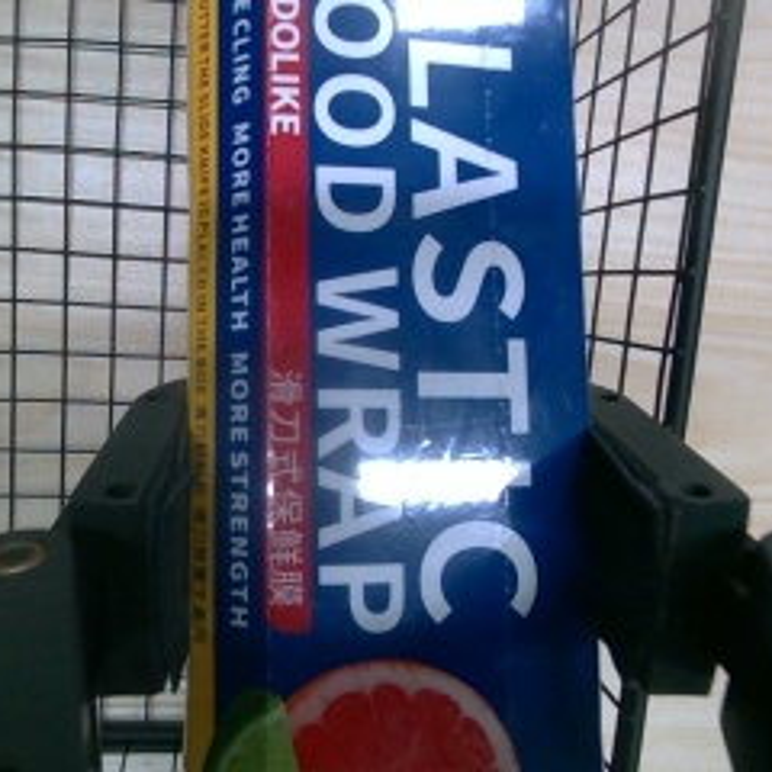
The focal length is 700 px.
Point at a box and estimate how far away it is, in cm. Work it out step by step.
Position in the image: (397, 651)
Edge pixels: (191, 386), (583, 386)
Apparent size = 583 - 191 = 392 px
True size ≈ 4.7 cm
Distance from the camera = focal length * true size / apparent size = 700 * 4.7 / 392 = 8.4 cm
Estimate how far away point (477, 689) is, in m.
0.08
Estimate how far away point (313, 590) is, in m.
0.08
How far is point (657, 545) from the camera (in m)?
0.07
